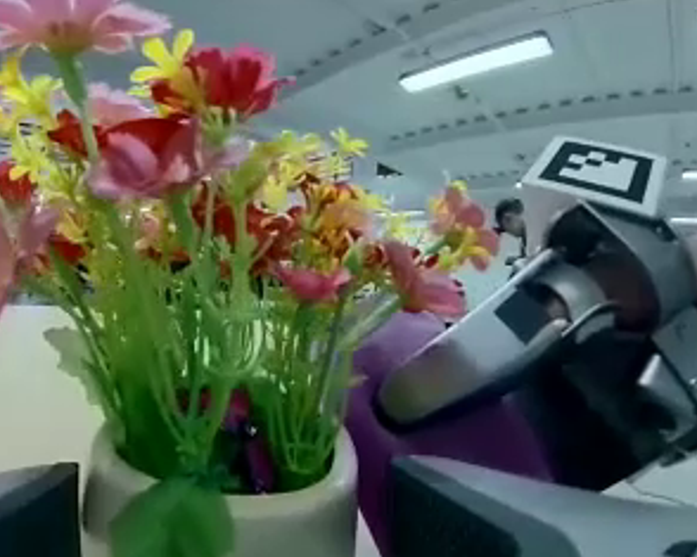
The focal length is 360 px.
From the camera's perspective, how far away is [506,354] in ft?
0.43

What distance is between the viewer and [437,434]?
13.9 cm

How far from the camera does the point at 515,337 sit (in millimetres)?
133

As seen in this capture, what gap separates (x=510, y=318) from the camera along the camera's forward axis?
0.14 meters
